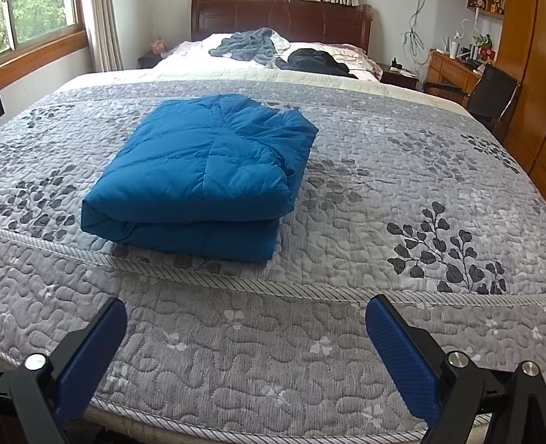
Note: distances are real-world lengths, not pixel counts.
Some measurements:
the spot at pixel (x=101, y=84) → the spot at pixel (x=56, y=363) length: 101.2 centimeters.
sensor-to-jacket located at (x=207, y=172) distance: 28.0 centimeters.
